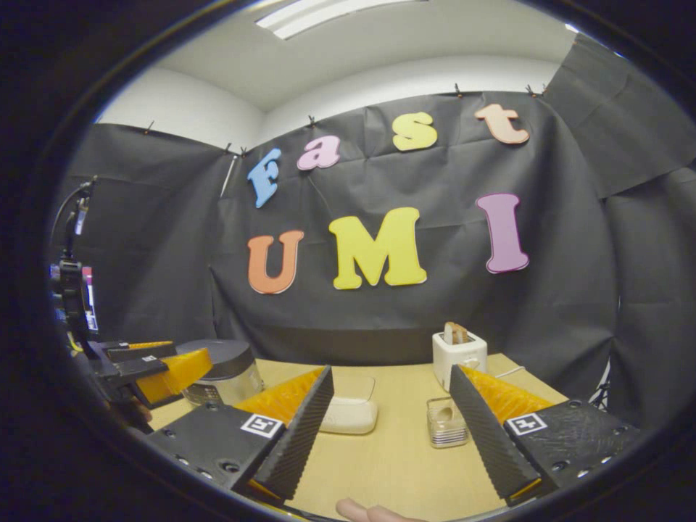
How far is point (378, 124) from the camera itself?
0.98 meters

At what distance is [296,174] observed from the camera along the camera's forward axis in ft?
3.68

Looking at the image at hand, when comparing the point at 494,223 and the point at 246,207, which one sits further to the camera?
the point at 246,207

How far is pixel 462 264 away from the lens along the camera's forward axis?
71.8 cm

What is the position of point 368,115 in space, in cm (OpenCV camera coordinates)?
(6.7, -84.7, 101.2)

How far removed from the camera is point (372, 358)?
83.7 centimetres

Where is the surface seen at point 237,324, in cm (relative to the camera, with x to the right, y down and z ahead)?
(-59.0, 35.2, 111.2)

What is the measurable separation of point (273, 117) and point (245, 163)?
112.0 centimetres

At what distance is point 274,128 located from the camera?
1.83m

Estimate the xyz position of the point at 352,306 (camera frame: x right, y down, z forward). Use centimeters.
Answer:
(1.6, 18.8, 87.3)

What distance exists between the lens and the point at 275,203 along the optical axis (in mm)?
1133

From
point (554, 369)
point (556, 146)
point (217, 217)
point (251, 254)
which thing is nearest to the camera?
point (554, 369)

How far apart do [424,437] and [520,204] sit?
84.0 cm

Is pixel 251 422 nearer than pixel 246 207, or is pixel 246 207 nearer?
pixel 251 422

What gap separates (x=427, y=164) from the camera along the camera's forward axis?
2.767 ft

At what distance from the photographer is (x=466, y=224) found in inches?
28.74

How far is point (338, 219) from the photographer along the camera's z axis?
953mm

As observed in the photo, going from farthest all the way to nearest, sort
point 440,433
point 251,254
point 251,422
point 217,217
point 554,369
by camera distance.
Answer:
point 217,217 > point 251,254 > point 554,369 > point 440,433 > point 251,422

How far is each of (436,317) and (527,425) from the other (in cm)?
75.1

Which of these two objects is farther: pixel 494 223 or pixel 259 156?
pixel 259 156

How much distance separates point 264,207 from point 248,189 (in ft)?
0.80

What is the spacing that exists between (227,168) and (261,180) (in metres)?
0.42

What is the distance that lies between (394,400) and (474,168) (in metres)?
0.93
